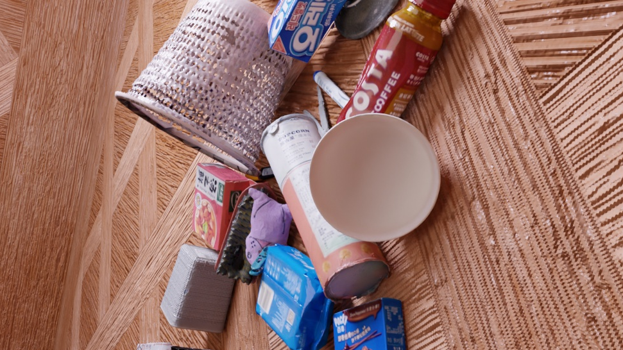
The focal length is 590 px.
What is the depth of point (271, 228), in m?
0.754
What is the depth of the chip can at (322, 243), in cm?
63.0
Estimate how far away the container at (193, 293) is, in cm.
93.7
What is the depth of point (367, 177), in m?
0.525
